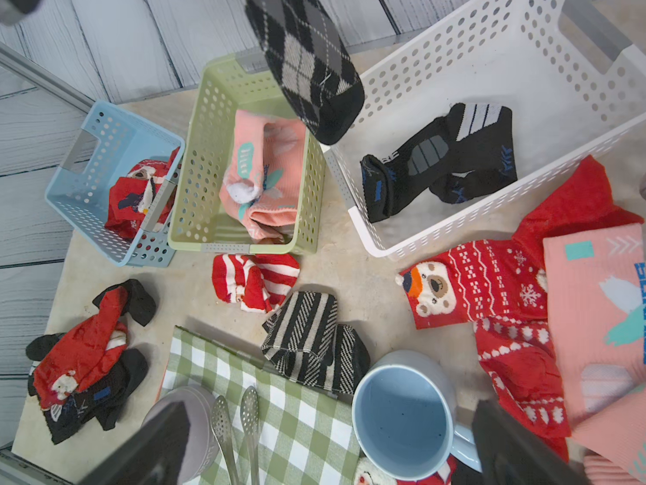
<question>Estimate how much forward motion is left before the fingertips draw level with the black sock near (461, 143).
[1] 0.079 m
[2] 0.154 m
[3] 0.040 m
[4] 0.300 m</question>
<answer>4</answer>
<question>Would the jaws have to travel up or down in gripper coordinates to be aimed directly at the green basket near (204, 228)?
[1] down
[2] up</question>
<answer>1</answer>
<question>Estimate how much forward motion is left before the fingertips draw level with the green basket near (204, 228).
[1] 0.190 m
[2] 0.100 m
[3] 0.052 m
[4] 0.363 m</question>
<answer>4</answer>
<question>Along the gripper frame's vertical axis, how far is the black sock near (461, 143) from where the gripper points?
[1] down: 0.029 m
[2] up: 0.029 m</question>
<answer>2</answer>
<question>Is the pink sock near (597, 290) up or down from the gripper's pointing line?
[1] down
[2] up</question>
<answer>1</answer>
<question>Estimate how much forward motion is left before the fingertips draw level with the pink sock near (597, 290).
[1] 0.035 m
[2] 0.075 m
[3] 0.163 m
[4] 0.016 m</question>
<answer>3</answer>
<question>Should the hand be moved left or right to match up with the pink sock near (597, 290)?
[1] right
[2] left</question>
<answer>1</answer>
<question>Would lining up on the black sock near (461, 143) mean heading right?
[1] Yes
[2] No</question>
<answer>1</answer>
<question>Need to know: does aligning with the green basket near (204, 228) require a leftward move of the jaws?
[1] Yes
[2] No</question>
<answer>1</answer>
